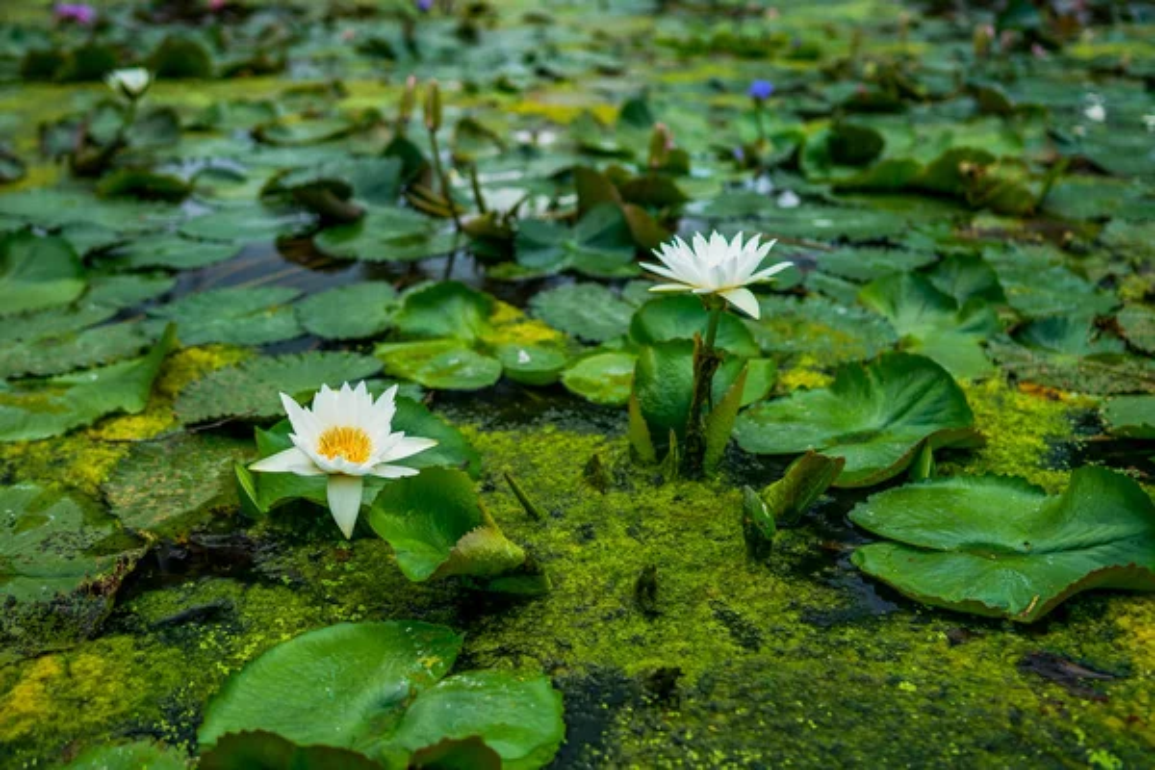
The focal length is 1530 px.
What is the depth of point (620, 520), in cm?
121.0
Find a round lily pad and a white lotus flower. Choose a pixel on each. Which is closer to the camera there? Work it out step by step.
Round lily pad: at (865, 418), depth ≈ 132.1 cm
White lotus flower: at (345, 445), depth ≈ 112.3 cm
Comparison: 112.3 < 132.1
Answer: white lotus flower
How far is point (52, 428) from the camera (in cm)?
135.1
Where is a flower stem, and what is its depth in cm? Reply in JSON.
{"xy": [703, 391], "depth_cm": 122.0}
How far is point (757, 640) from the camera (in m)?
1.071
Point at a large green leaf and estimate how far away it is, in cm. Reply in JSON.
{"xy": [333, 684], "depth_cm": 101.2}
